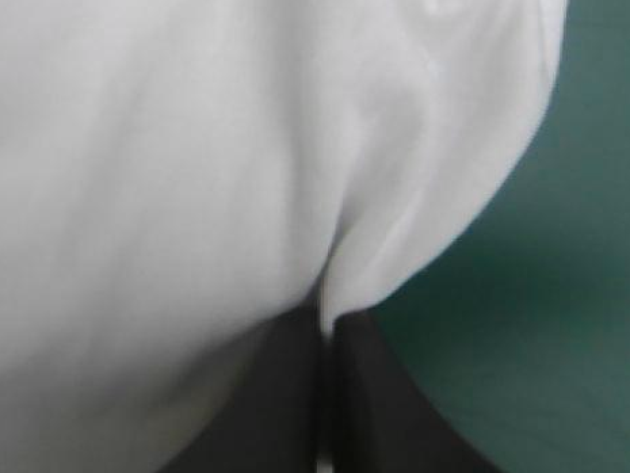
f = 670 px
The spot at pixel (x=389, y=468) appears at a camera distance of 2.9 inches.
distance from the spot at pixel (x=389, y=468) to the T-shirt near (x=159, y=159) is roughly 2.3 inches
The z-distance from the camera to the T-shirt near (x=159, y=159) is 4.2 inches.
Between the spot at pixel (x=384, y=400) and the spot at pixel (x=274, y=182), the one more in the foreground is the spot at pixel (x=384, y=400).
